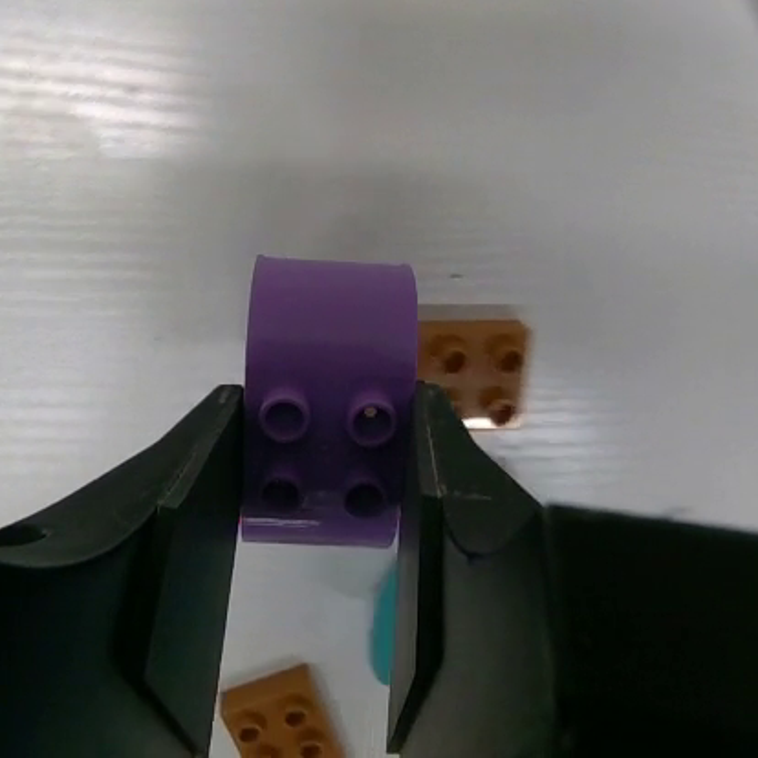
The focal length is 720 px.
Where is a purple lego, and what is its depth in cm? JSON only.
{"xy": [330, 359], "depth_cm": 13.7}
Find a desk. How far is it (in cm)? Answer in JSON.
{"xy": [19, 99], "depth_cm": 17.6}
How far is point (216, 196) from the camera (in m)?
0.189
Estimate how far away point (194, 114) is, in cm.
18.2
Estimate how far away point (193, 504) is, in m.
0.090
